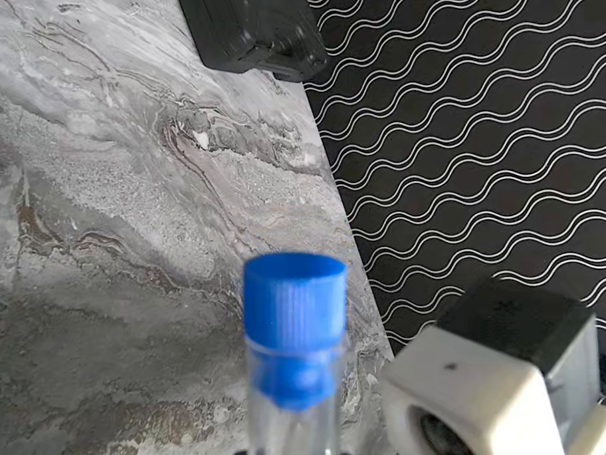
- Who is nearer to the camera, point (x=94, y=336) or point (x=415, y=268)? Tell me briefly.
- The nearer one is point (x=94, y=336).
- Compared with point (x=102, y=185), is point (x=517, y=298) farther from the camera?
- No.
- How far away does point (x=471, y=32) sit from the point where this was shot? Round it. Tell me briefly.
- It's 0.63 m away.
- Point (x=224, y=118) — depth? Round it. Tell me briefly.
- The depth is 0.48 m.
